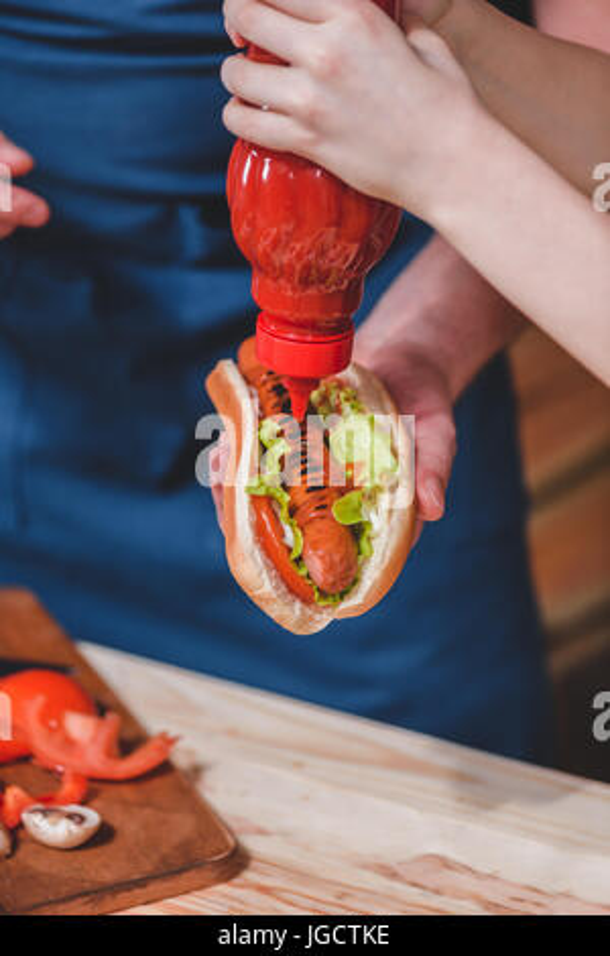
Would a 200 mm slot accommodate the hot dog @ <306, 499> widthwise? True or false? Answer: true
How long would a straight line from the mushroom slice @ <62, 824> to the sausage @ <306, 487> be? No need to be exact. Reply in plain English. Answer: Best guess: 192 mm.
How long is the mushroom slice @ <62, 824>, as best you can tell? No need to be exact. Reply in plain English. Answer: around 36 mm
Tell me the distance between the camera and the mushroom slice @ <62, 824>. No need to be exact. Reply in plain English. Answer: I'd say 867 mm.
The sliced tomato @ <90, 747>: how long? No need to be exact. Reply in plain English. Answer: Probably 69 mm.
